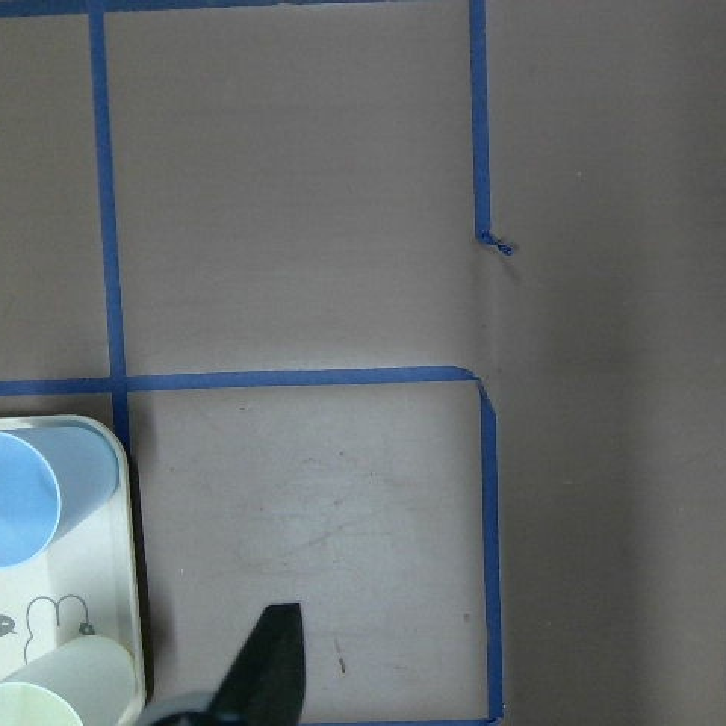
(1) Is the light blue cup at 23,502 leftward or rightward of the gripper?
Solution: Left.
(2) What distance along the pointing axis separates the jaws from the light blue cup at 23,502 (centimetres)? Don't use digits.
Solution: Twenty-seven centimetres.
